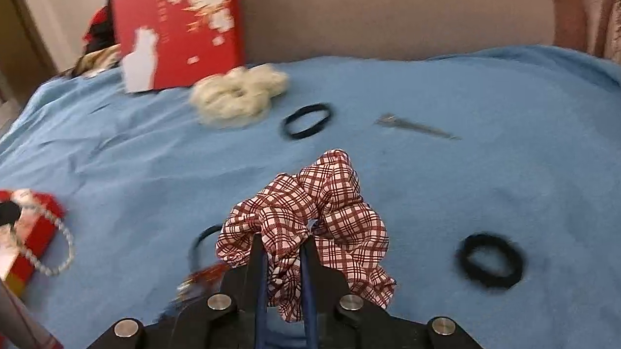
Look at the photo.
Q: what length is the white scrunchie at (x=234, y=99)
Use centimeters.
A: 11.5cm
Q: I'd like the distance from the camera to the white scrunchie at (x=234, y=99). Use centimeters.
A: 35.1cm
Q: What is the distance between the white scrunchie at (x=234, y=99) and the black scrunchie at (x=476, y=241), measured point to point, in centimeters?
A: 29.2cm
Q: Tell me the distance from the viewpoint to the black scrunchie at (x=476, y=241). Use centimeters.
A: 17.8cm
